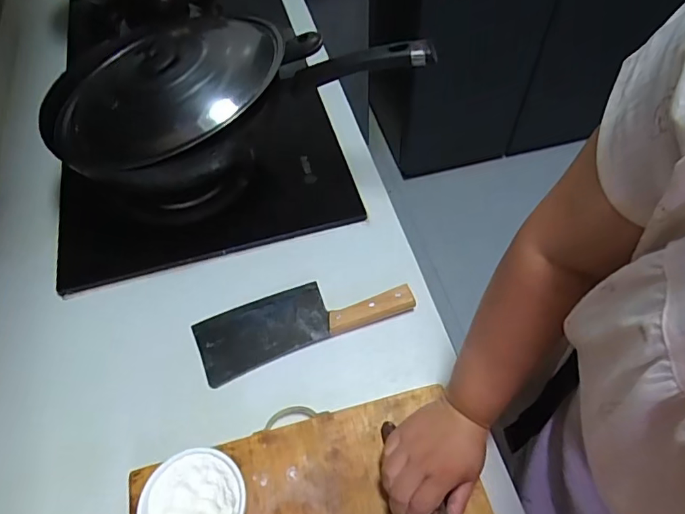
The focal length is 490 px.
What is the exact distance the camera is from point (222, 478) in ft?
1.553

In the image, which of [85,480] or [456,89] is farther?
[456,89]

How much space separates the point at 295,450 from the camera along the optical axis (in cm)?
52.7

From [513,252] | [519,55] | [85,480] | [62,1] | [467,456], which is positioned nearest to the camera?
[513,252]

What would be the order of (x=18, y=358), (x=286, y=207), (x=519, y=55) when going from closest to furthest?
(x=18, y=358) → (x=286, y=207) → (x=519, y=55)

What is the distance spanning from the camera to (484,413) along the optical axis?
482 mm

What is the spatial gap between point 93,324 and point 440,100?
3.419 feet

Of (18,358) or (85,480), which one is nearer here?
(85,480)

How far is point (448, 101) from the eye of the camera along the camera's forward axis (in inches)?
53.58

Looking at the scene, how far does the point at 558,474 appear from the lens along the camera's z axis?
22.78 inches

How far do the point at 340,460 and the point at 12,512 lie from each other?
0.352m

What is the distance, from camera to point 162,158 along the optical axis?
1.771 feet

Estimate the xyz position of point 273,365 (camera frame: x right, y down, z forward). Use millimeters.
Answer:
(-85, 132, 605)

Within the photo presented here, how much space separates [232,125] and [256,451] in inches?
14.03

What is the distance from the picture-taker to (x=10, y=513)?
522 millimetres

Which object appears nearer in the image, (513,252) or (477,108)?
(513,252)

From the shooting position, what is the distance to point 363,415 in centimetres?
54.6

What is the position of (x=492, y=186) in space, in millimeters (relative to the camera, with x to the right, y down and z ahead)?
(565, -267, 1865)

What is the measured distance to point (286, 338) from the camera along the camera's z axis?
0.615 metres

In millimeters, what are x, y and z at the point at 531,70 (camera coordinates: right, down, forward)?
(536, -530, 1401)

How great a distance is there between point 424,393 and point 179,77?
1.512 feet

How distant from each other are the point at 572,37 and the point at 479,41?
409 millimetres

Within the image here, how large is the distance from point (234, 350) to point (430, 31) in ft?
2.629
